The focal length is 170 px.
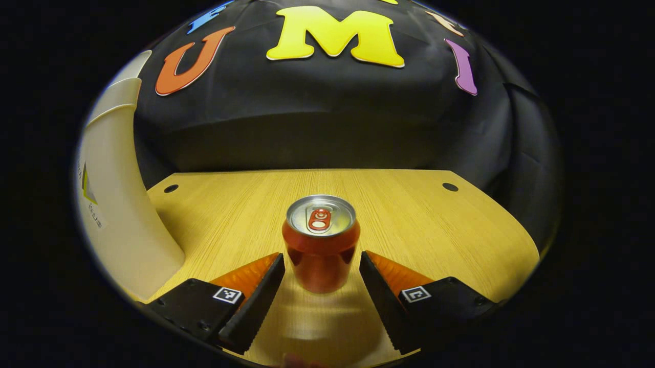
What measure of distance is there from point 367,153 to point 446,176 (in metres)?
0.292

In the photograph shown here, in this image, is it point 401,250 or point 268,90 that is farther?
point 268,90

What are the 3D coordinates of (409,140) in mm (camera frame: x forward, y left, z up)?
(398, -229, 153)

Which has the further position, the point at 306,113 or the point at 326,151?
the point at 326,151

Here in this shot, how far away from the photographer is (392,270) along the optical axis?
10.1cm

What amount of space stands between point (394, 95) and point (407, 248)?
0.379 meters

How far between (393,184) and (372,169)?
0.314ft

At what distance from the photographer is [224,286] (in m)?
0.072

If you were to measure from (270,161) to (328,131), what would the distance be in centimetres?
17.8

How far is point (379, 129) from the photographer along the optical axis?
37.4cm

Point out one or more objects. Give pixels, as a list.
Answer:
- red pop can [321, 243]

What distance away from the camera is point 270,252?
0.631 ft

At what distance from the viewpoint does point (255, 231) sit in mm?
226

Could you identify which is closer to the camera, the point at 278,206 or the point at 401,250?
the point at 401,250

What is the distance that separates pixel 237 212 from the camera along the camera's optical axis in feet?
0.877

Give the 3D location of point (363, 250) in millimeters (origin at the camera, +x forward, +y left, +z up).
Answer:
(197, -48, -92)

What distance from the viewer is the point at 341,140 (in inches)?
15.52

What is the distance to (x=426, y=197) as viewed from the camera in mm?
319
